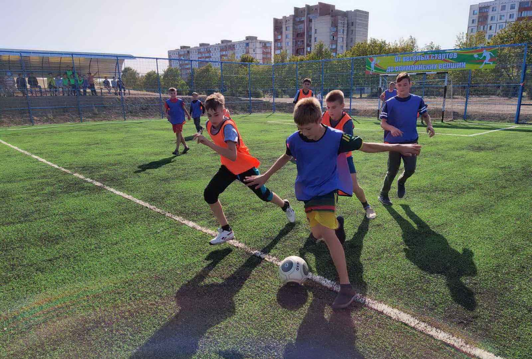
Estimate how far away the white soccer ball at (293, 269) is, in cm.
339.6
